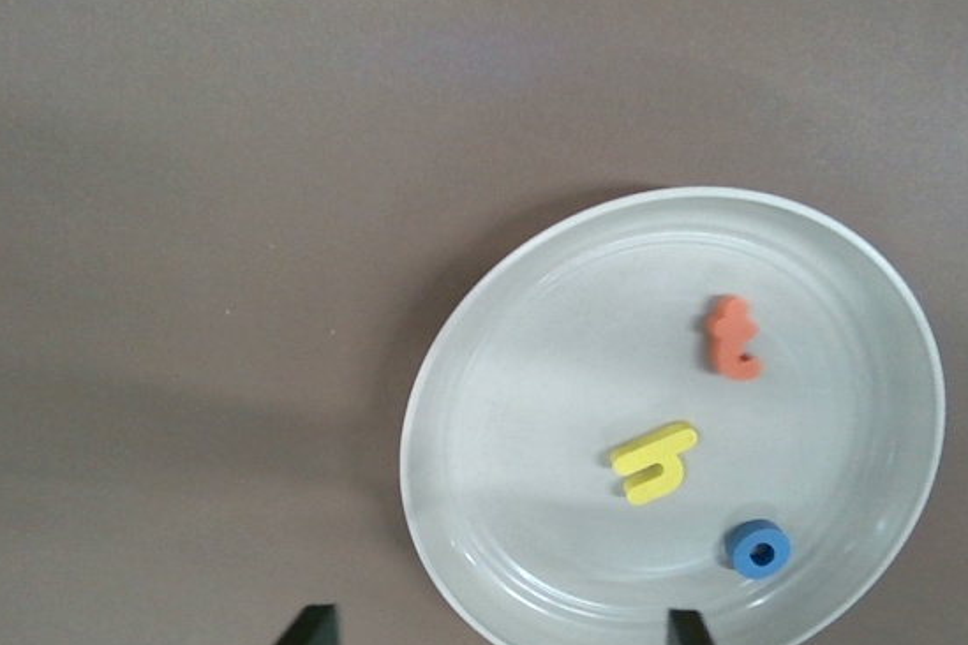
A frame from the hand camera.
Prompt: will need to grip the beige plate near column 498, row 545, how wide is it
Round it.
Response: 0.20 metres

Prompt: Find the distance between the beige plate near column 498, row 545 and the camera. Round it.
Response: 0.27 metres

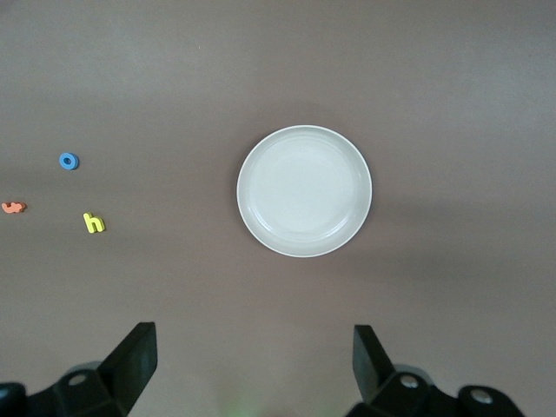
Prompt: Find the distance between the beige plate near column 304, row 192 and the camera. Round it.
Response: 0.52 metres

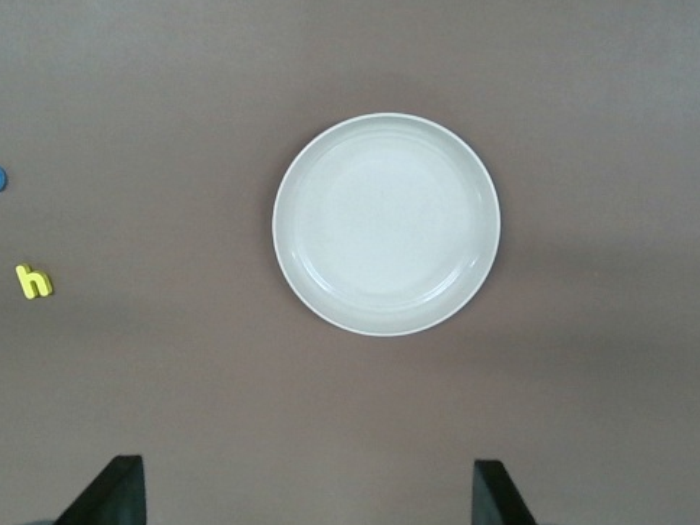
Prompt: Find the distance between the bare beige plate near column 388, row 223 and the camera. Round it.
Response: 0.51 metres

